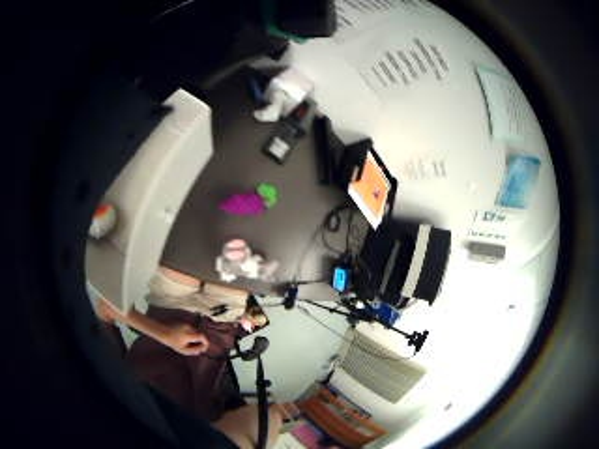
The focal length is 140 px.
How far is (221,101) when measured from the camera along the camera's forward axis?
325 mm

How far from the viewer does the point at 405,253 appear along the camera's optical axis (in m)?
0.920

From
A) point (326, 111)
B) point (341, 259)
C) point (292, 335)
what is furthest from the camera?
point (292, 335)

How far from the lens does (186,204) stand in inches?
12.12

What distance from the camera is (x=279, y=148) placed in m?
0.424

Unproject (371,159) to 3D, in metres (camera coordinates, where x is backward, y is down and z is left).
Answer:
(-0.590, -0.263, -0.313)

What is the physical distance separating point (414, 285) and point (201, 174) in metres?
1.188

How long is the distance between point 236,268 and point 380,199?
683 millimetres

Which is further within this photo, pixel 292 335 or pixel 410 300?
pixel 292 335

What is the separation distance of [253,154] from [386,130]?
0.495 meters

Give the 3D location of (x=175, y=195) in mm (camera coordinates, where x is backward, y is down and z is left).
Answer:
(-221, -43, 264)

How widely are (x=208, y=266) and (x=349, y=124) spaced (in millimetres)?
711

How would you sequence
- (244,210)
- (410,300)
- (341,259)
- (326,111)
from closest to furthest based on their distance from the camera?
1. (244,210)
2. (326,111)
3. (341,259)
4. (410,300)

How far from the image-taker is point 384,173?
0.681 metres

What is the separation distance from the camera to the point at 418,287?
26.40 inches

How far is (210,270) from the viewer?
349mm

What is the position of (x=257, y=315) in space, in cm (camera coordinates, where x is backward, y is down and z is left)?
(-98.9, 82.3, 38.8)

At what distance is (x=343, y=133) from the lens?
560 mm

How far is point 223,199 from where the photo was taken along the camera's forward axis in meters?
0.366

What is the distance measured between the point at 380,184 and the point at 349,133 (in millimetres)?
295

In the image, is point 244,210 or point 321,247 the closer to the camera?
point 244,210

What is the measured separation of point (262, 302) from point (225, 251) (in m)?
1.117

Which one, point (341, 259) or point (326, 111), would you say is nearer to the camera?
point (326, 111)
